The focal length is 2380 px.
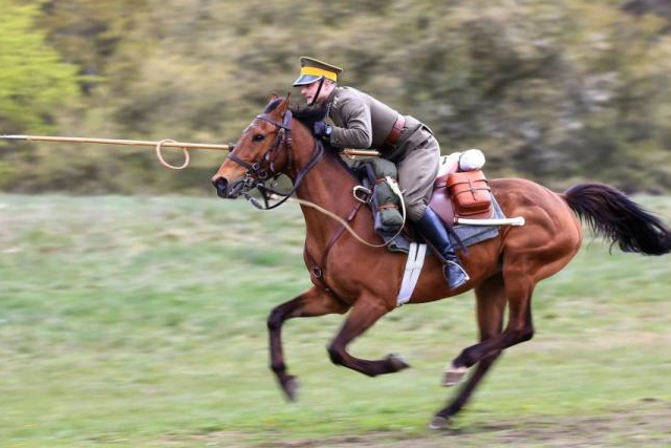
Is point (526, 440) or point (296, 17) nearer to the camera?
point (526, 440)

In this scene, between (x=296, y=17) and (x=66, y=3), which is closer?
(x=296, y=17)

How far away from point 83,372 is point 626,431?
8529 millimetres

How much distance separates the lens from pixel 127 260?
3217 cm

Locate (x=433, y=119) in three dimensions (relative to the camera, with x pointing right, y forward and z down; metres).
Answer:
(1.84, 44.58, -1.97)

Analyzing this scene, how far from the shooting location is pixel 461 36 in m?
43.8

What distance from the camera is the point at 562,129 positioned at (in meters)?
45.4

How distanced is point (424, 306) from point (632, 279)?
3247 millimetres

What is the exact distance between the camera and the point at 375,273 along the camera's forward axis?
19030 mm

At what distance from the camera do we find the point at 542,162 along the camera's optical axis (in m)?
45.9

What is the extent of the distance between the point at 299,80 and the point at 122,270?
13.1 meters

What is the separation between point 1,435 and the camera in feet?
64.6

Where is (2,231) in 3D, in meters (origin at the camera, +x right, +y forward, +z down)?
(-4.60, 32.90, 0.10)

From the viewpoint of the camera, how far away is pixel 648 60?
48214 mm

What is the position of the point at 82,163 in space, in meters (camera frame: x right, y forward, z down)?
(-5.08, 47.72, -1.22)

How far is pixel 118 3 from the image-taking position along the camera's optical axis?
6091cm

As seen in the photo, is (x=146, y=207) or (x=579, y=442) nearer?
(x=579, y=442)

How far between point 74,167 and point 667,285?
19.8m

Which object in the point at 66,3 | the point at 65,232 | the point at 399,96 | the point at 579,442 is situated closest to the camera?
the point at 579,442

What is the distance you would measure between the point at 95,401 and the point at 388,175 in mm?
4948

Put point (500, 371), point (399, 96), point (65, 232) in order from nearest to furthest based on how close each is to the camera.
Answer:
point (500, 371)
point (65, 232)
point (399, 96)

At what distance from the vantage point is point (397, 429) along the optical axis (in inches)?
758

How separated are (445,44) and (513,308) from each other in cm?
2415
